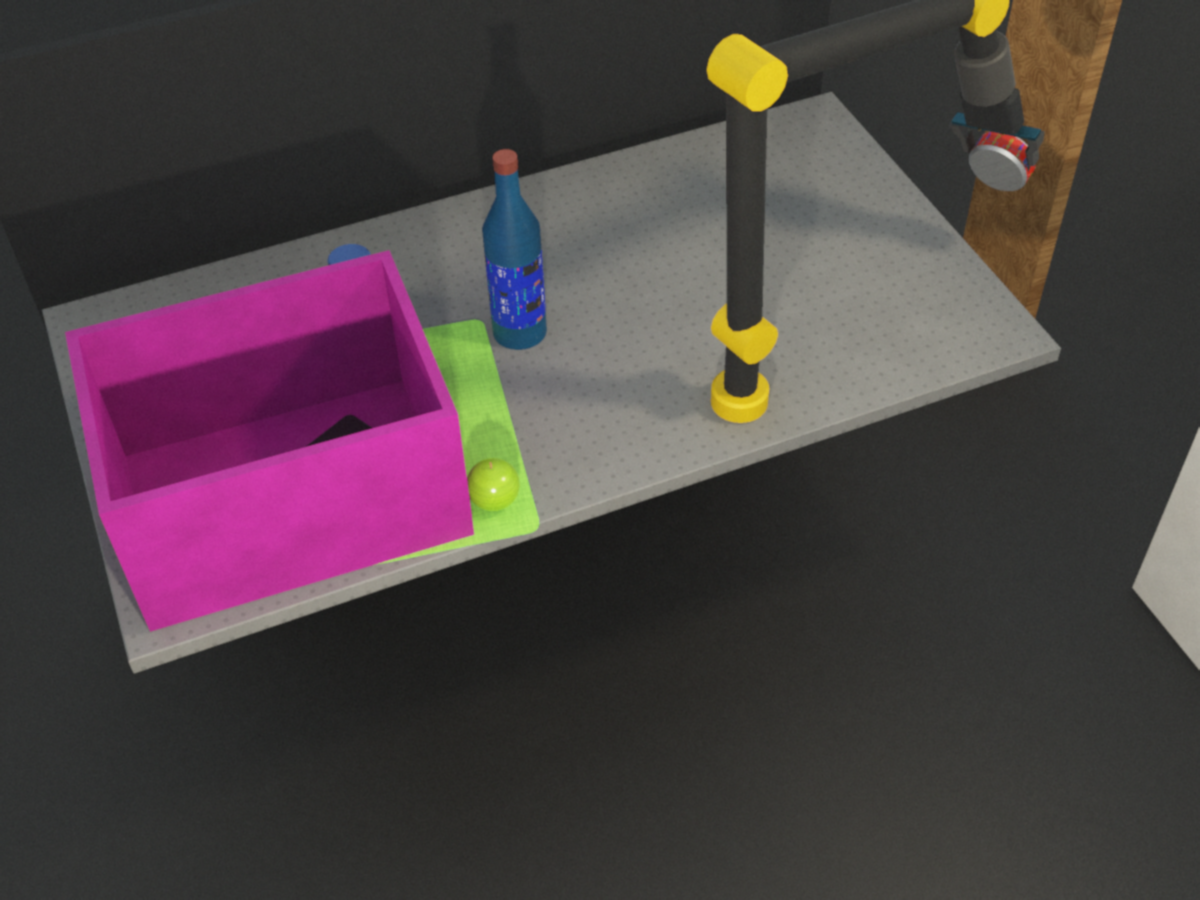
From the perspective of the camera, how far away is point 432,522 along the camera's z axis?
179.3 centimetres

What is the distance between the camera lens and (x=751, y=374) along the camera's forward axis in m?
1.911

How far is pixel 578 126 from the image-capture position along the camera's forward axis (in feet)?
7.700

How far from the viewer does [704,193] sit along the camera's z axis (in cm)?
227.2

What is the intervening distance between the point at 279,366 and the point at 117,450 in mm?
226

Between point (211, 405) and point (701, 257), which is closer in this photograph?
point (211, 405)

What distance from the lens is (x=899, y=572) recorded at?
2544mm

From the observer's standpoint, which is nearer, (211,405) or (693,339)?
(211,405)

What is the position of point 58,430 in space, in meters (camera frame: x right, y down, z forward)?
(-1.021, -0.037, 2.803)

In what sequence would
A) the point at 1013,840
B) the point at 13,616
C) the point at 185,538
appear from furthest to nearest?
the point at 13,616 → the point at 1013,840 → the point at 185,538

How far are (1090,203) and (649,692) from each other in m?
1.545

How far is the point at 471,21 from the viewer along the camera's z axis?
2.136 meters

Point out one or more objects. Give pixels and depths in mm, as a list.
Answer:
- bottle (513, 261): 1935 mm

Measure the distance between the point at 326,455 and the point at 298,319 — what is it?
29.2 centimetres

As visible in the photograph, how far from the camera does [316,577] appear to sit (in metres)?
1.790

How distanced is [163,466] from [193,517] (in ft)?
1.002

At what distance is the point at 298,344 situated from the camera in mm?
1901

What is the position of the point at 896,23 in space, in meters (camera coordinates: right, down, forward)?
(0.338, -0.486, 1.693)
